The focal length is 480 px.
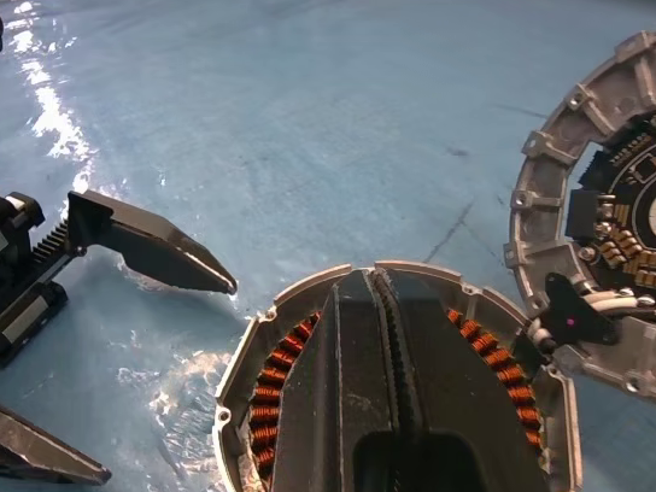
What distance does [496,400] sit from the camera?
0.208ft

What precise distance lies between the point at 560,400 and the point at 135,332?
15.1 centimetres

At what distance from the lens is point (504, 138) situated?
271 mm

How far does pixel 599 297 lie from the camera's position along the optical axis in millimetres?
124

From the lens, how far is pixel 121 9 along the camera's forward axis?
1.579ft

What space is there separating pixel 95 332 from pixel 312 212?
0.110 meters

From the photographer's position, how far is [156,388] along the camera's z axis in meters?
0.170

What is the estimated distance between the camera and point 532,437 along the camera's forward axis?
12.4 cm

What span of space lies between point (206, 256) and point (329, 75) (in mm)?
213

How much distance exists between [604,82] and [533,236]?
0.047m

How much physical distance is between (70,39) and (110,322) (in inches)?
14.12

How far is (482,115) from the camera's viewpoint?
29.1 cm

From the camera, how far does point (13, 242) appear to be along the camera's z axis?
0.168 m

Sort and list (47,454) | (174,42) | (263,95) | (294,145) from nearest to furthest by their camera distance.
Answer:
(47,454)
(294,145)
(263,95)
(174,42)

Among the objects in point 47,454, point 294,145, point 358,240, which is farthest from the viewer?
point 294,145

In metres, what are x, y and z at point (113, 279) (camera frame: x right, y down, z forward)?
(-0.095, 0.015, 0.209)

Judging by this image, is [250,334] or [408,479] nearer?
[408,479]

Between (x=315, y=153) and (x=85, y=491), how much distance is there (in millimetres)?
192

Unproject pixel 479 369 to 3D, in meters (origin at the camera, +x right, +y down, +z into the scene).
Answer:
(0.021, 0.018, 0.068)

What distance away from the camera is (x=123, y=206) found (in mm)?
190

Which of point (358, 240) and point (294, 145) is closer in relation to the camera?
point (358, 240)

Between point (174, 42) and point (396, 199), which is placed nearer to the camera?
point (396, 199)

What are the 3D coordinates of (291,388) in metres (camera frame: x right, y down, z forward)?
(-0.005, 0.020, 0.068)
